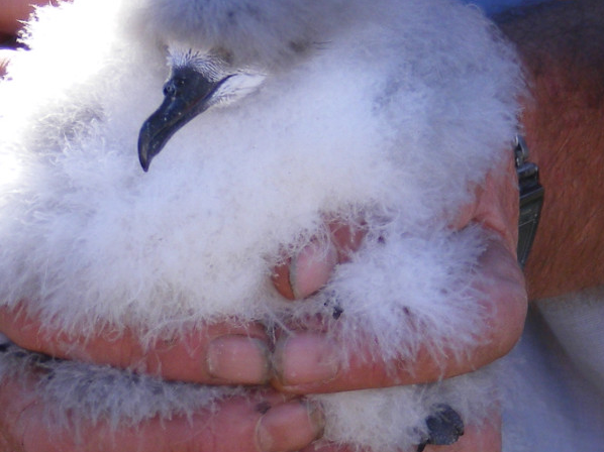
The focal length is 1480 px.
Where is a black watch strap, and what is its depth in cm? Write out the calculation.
Pixel: (527, 200)
Edges: (521, 137), (526, 261)
Size in the image = sqrt((526 - 521)^2 + (261 - 137)^2) = 124 px
Physical size ≈ 3.7 cm
Distance = focal length * physical size / size in the image = 1480 * 3.7 / 124 = 44.2 cm
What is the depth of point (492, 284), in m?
0.396
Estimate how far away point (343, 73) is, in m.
0.396
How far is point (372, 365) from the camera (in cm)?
38.4
